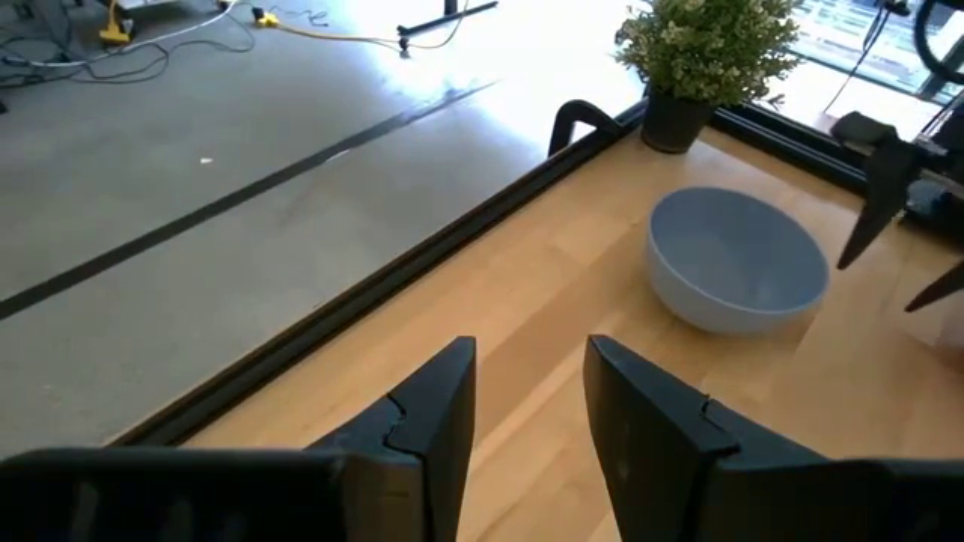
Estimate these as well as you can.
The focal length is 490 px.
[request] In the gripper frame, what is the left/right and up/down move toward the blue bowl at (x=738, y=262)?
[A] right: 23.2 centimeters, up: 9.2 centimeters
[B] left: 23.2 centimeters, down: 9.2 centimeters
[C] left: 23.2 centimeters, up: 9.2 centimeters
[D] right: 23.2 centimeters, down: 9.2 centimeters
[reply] [D]
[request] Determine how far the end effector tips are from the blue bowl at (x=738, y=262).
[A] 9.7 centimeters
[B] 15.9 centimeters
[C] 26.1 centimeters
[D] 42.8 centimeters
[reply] [D]
